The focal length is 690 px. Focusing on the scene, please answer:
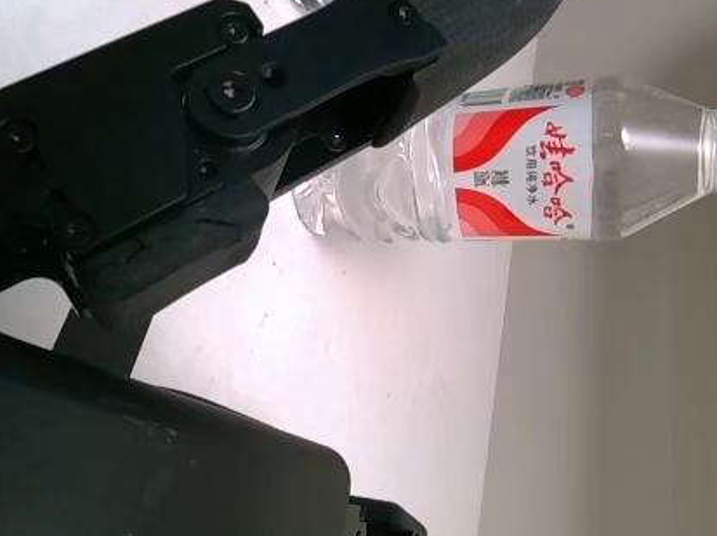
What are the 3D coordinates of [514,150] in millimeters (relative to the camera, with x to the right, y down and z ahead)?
(52, -40, 237)

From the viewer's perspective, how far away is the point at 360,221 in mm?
274

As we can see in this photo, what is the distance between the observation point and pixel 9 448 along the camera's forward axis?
55mm

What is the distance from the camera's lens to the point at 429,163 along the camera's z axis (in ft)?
0.820

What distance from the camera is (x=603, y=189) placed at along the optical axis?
230 millimetres

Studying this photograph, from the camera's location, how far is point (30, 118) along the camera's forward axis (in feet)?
0.229

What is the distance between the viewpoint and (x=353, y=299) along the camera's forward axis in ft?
1.134

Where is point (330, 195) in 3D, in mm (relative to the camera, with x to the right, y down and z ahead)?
(-12, -29, 273)

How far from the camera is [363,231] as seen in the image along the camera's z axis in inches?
10.96

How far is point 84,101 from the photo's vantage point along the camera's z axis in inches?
2.87

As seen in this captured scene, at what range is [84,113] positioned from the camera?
0.073 m

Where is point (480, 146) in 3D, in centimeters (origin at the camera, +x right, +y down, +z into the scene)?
(4.2, -4.2, 24.2)
